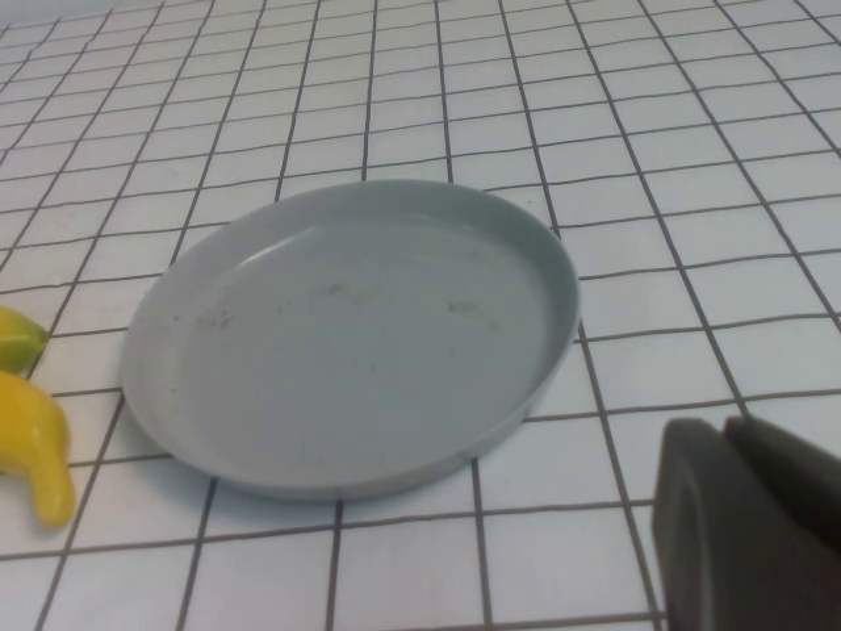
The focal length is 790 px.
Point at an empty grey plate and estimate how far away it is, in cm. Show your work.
Location: (355, 337)
Edges: (119, 371), (579, 311)
Apparent size = √((579 − 119)² + (371 − 311)²) = 464 px
Physical size ≈ 19.7 cm
Distance from the camera = focal length × physical size ÷ apparent size = 790 × 19.7 ÷ 464 = 33.5 cm
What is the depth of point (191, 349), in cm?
37.1
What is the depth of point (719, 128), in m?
0.475
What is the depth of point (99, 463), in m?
0.335
